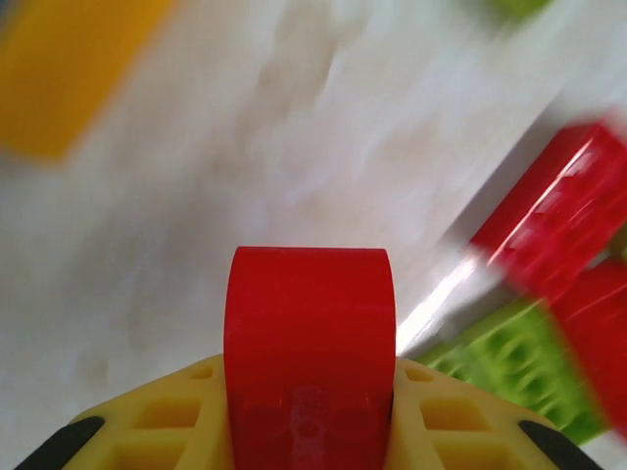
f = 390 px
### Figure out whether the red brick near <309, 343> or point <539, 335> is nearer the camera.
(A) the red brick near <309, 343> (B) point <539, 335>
A

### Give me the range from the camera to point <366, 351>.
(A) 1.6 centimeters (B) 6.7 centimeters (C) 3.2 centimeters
B

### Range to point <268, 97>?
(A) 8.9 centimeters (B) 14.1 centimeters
B

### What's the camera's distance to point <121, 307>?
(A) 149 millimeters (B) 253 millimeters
A

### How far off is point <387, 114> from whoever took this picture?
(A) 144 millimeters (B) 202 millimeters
A

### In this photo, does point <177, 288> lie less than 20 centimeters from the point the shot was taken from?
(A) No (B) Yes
B

